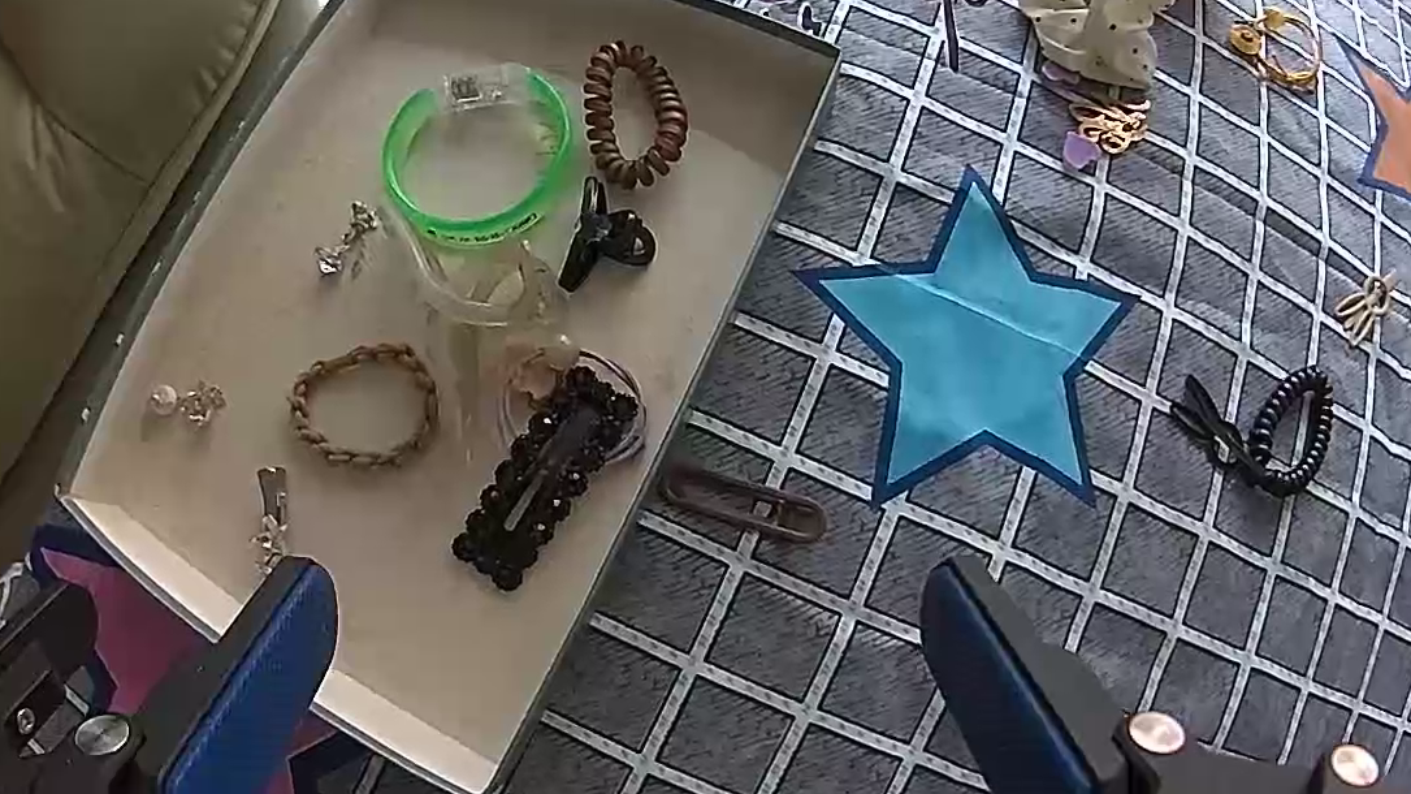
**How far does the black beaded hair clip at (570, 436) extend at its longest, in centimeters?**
It measures roughly 8.0 centimeters.

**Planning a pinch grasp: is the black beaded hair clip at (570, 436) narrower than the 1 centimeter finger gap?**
No.

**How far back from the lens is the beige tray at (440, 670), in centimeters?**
Around 26.7 centimeters.

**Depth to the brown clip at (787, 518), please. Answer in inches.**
Its depth is about 10.6 inches.

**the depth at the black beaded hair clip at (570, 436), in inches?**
About 10.9 inches from the camera.

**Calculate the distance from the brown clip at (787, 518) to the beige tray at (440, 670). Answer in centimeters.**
Roughly 13.5 centimeters in a straight line.

